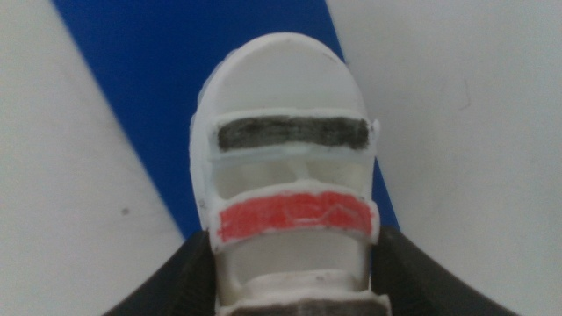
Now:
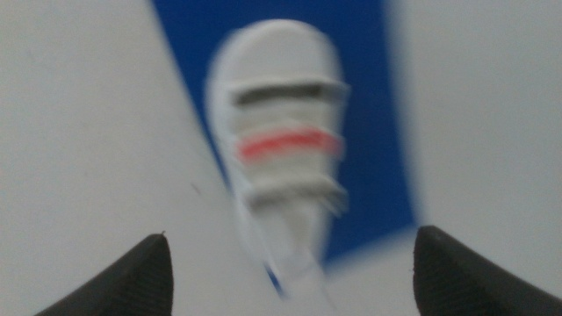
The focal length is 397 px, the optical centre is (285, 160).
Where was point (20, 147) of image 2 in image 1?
out of view
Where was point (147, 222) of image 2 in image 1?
[63, 259]
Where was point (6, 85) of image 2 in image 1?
out of view
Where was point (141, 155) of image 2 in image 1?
[50, 172]
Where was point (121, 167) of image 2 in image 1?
[23, 187]
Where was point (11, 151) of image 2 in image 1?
out of view
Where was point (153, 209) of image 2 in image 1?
[70, 242]
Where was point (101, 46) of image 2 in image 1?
out of view
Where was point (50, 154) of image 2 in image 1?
out of view
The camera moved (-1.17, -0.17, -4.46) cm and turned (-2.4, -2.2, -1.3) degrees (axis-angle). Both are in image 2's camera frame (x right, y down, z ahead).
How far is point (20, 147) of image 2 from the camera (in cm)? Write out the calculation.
Same point in image 1: out of view, so can't triangulate
Estimated depth ≈ 18.7 cm
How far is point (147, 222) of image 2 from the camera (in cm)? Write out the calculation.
Same point in image 1: (63, 259)
Lens distortion: small
Corrected for the turn = (63, 259) rotated by (2.4, 2.2, 1.3) degrees = (83, 235)
Shift in x = 83 - 147 = -64 px
Pixels from centre = 83 - 285 = -202 px
Depth = (focal length * move right - pixels from centre * move ahead) / shift = (397 * (-1.17) - (-202) * (-4.46)) / (-64) = (-464.49 - 900.92) / (-64) = -1365.41 / (-64) = 21.3 cm
